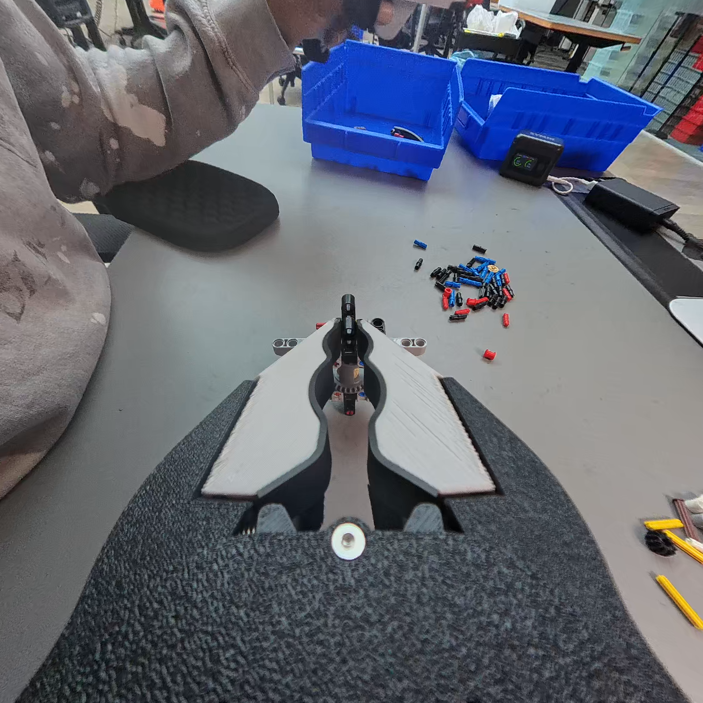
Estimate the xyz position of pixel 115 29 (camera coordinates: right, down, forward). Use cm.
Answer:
(-262.4, -358.3, 328.5)

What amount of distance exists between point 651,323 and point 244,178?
19.18 inches

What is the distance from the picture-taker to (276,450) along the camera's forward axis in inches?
2.85

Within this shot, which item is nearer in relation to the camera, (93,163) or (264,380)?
(264,380)

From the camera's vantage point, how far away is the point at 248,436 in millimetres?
76

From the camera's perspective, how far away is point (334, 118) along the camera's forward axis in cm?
54.8

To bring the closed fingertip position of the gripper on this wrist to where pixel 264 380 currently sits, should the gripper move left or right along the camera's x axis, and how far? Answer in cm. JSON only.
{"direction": "left", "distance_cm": 2.8}

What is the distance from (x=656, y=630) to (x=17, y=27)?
556mm

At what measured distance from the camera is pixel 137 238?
0.303 meters

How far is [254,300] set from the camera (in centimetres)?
26.9

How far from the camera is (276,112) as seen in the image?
1.885 feet

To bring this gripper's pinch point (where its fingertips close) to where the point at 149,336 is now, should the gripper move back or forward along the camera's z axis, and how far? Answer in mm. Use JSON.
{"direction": "forward", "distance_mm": 80}

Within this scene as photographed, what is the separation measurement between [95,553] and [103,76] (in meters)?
0.385

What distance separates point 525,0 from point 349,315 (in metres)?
4.852

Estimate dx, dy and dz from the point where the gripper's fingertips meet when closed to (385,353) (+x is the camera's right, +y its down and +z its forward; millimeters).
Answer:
(12, 15, -44)

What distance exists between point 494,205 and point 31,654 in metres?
0.584

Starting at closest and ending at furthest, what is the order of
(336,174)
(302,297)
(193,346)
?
(193,346)
(302,297)
(336,174)

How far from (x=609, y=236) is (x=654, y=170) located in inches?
147.19

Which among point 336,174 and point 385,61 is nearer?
point 336,174

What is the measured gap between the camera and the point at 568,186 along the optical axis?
19.95 inches

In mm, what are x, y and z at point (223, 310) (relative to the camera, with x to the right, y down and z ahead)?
(-112, -36, 257)

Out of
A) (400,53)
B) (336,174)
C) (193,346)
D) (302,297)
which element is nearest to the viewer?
(193,346)

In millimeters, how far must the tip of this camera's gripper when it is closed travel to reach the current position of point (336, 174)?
385

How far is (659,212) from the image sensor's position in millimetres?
417

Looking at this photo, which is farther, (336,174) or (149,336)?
(336,174)

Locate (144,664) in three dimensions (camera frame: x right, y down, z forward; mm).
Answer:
(-27, 41, 39)

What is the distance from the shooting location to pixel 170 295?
26.1 cm
